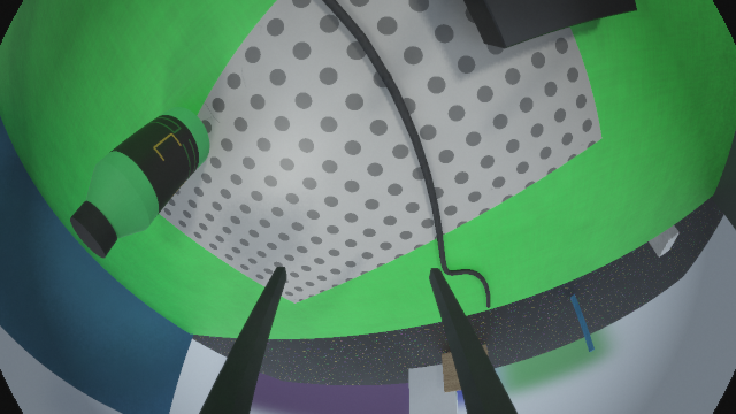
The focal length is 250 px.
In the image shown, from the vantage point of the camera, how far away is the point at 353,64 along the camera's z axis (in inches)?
4.78

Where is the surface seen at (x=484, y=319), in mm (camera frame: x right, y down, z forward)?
(952, 915, 1748)

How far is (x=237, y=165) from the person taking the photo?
167 mm

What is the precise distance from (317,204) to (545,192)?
0.606 ft

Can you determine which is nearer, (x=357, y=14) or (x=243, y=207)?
(x=357, y=14)

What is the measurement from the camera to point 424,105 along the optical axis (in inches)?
5.30

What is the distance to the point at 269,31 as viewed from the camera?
10.8 centimetres

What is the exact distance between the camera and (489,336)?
204.4 centimetres

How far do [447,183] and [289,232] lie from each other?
0.452 ft

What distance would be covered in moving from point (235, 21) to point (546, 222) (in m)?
0.28

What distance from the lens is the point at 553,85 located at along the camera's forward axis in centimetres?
11.4

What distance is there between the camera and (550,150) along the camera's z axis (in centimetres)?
14.4

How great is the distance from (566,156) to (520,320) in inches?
91.98

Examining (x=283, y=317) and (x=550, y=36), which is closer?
(x=550, y=36)

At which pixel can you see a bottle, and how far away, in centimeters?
(140,178), 9.3 centimeters

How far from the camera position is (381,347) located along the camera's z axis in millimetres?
2216

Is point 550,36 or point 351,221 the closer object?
point 550,36

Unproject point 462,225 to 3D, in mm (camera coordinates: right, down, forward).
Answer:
(78, 16, 196)
